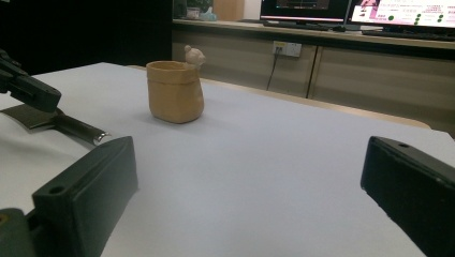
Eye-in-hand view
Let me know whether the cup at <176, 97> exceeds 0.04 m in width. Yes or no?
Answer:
yes
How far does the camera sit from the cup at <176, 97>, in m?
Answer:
0.325
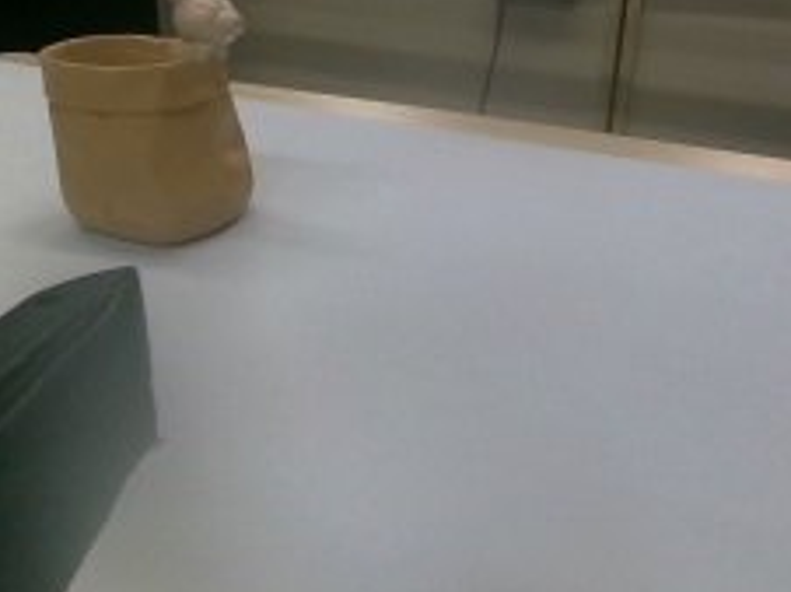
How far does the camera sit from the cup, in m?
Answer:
0.308
